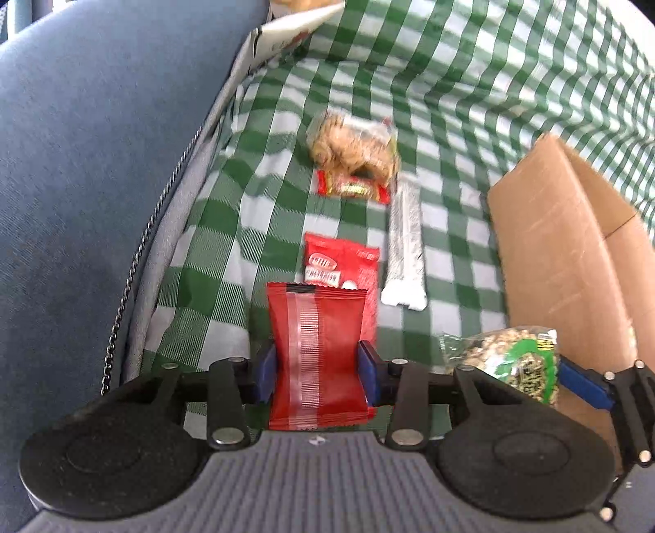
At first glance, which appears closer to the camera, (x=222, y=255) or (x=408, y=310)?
(x=222, y=255)

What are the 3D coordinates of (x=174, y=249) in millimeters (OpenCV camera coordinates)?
(-100, -17, 194)

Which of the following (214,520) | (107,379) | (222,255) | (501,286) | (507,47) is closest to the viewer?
(214,520)

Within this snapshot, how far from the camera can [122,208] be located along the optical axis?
5.28 inches

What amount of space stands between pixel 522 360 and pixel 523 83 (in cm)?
51.0

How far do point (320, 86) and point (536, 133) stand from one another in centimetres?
43.8

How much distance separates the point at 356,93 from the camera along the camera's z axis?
0.379 meters

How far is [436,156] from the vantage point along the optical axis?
1.152 ft

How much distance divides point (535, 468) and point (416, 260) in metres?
0.226

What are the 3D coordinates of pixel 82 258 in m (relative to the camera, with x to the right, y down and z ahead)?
(-0.106, -0.006, 0.106)

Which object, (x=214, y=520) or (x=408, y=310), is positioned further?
(x=408, y=310)

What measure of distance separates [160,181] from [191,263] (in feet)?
0.207

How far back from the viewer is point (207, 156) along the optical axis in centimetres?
24.0

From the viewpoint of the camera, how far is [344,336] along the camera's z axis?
0.153 metres

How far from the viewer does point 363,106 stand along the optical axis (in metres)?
0.366

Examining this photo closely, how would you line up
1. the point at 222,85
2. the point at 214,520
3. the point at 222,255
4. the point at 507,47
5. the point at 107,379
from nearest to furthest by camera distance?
the point at 214,520 < the point at 107,379 < the point at 222,255 < the point at 222,85 < the point at 507,47

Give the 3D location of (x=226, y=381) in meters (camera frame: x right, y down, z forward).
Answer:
(-0.028, 0.032, 0.084)

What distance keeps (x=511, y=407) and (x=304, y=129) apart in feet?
1.007

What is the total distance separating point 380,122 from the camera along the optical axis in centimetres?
35.3

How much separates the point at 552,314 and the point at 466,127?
1.144 ft

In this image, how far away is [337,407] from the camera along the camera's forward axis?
5.82 inches

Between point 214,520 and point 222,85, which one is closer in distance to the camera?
point 214,520

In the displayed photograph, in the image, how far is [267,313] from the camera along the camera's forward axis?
210 mm
